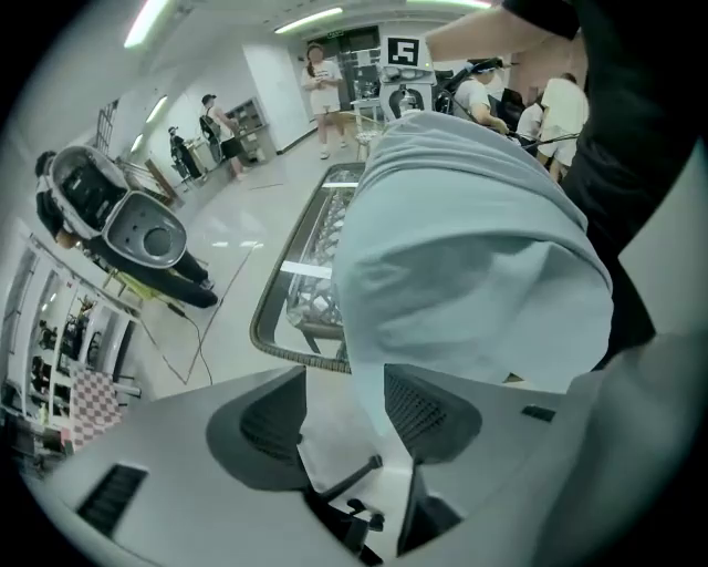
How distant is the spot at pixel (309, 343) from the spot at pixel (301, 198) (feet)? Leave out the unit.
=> 6.1
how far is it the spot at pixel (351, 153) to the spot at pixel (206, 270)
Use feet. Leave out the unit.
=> 8.2
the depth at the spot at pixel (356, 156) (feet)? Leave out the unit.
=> 6.9
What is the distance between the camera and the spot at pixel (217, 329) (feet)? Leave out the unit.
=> 3.4
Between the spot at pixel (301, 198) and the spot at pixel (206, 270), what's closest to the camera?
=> spot at pixel (206, 270)
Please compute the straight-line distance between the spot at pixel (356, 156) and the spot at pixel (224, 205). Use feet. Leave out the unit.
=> 7.0
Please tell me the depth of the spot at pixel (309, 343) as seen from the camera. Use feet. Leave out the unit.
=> 0.8
